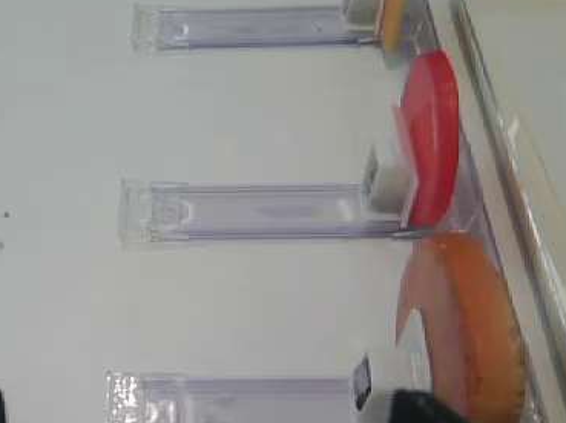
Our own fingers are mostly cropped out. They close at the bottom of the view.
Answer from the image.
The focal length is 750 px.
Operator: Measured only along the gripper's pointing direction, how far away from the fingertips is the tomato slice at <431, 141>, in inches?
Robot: 8.1 in
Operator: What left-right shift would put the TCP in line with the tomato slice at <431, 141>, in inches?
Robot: 4.0 in right
